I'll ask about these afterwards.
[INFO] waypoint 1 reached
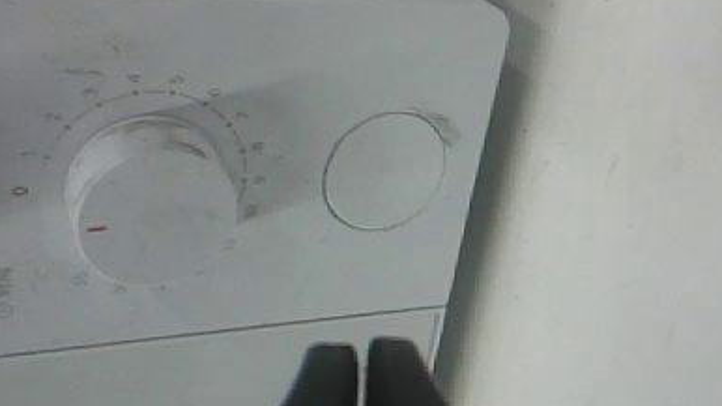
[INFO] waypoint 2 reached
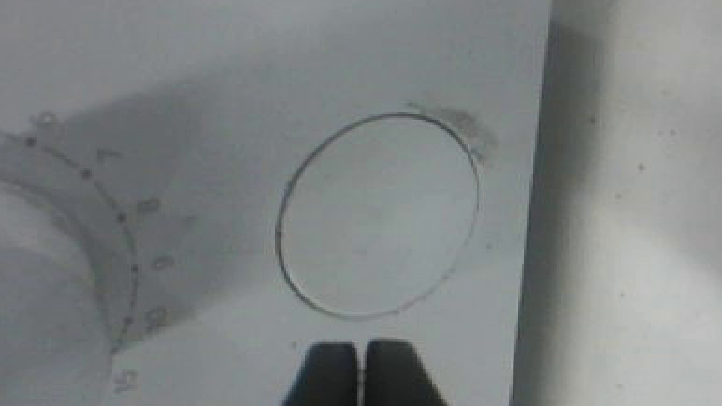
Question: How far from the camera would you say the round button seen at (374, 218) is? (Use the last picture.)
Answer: The camera is 14.8 centimetres from the round button seen at (374, 218).

